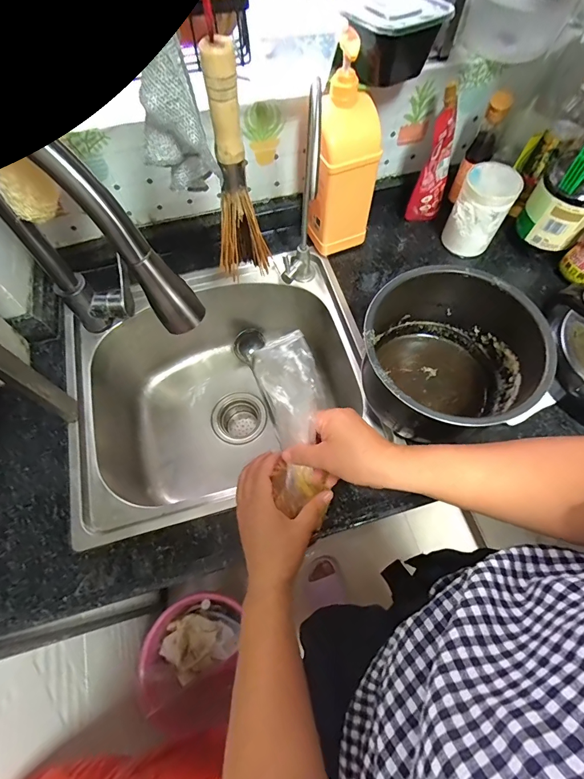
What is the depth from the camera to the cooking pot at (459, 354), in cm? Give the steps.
Edges: (364, 355), (556, 354)
Actual size across the line of sight: about 25.7 cm
Size in pixels = sqrt((556 - 364)^2 + (355 - 354)^2) = 192 px
Focal length: about 380 px
Depth = focal length * actual size / size in pixels = 380 * 25.7 / 192 = 50.9 cm
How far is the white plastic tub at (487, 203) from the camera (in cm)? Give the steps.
Edges: (506, 164), (452, 254)
Actual size across the line of sight: about 17.6 cm
Size in pixels = sqrt((506 - 452)^2 + (254 - 164)^2) = 105 px
Depth = focal length * actual size / size in pixels = 380 * 17.6 / 105 = 63.7 cm
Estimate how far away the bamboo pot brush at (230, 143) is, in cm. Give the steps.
Edges: (214, 35), (238, 271)
Actual size across the line of sight: about 25.7 cm
Size in pixels = sqrt((238 - 214)^2 + (271 - 35)^2) = 237 px
Depth = focal length * actual size / size in pixels = 380 * 25.7 / 237 = 41.2 cm
